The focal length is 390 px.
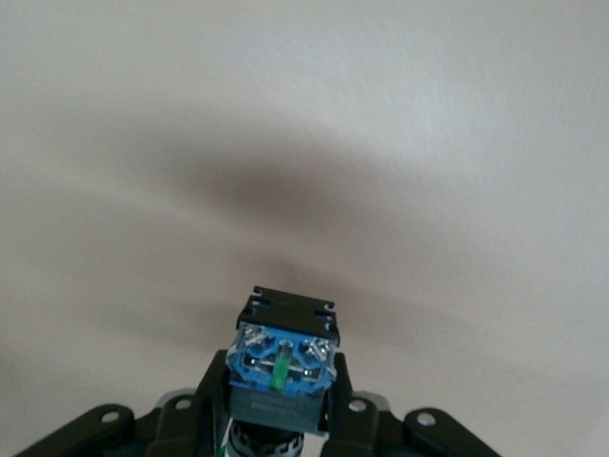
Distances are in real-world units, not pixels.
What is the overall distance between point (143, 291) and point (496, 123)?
0.21m

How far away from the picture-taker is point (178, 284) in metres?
0.22

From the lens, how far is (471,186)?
0.20 meters

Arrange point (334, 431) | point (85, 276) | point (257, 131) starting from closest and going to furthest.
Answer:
point (334, 431)
point (257, 131)
point (85, 276)

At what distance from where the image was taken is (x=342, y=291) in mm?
218

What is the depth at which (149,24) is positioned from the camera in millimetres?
191

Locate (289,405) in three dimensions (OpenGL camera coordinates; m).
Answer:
(-0.005, -0.060, -0.132)

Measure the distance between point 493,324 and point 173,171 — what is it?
0.20 metres

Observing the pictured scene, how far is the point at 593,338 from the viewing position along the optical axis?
0.22 metres

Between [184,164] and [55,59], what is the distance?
0.268ft

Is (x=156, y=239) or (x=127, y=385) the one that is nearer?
(x=156, y=239)

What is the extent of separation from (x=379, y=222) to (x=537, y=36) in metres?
0.12

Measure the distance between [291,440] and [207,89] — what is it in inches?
6.42

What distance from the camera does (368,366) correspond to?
0.23 m

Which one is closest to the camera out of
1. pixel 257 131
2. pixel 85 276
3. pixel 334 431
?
pixel 334 431

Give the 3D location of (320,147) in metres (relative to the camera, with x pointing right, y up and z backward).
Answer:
(0.008, 0.042, -0.200)

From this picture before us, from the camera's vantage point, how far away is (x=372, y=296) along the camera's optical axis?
21.8 cm

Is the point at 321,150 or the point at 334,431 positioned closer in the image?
the point at 334,431

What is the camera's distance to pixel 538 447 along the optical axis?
0.24 metres

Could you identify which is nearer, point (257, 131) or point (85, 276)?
point (257, 131)

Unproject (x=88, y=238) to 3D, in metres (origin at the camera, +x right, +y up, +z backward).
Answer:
(-0.122, -0.005, -0.220)

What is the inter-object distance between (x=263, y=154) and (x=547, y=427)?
23.4 cm

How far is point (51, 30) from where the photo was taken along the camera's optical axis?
0.20 meters
